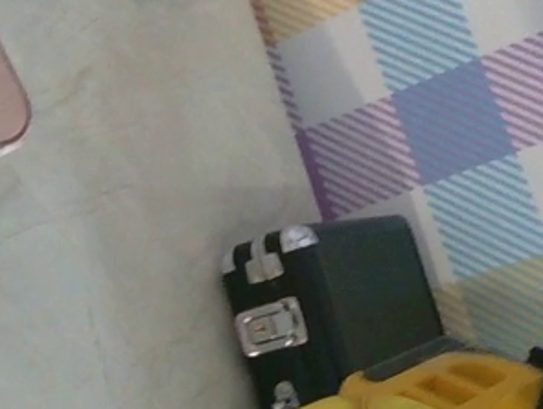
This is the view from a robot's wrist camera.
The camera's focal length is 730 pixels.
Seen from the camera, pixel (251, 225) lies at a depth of 507 millimeters.
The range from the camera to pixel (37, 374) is 316 millimeters.
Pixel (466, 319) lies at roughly 630 millimeters from the camera.
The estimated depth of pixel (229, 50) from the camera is 567 millimeters.
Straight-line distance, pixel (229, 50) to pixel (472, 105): 216 millimeters.
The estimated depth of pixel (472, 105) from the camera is 614 millimeters.
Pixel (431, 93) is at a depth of 630 millimeters.
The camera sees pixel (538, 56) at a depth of 585 millimeters.
